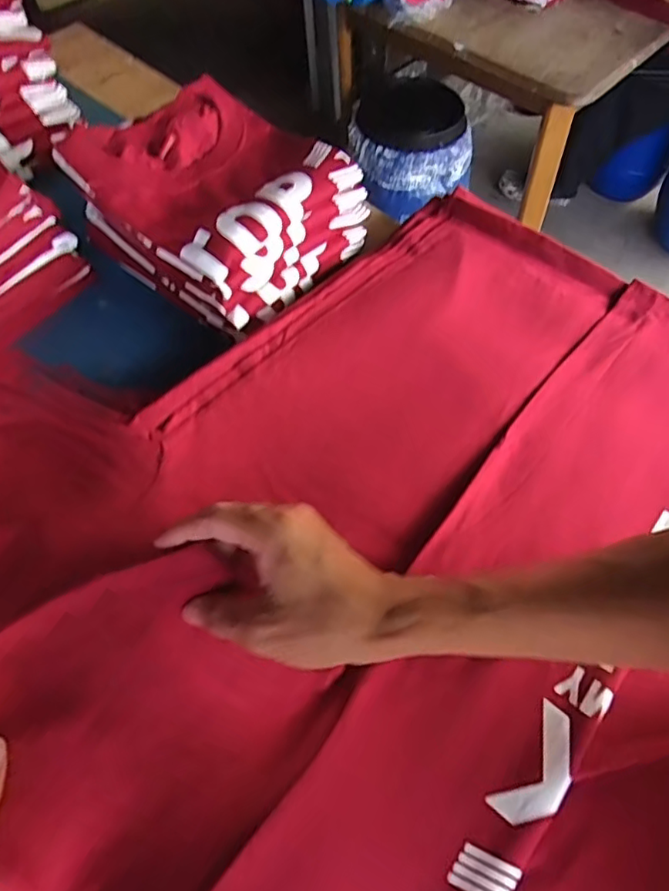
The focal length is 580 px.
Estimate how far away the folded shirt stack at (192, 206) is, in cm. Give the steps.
Edge pixels: (79, 123), (323, 278)
Actual span ≈ 28.6 cm
Apparent span = √((323 - 79)² + (278 - 123)²) = 289 px
Distance from the camera = focal length · actual span / apparent span = 580 · 28.6 / 289 = 57.4 cm
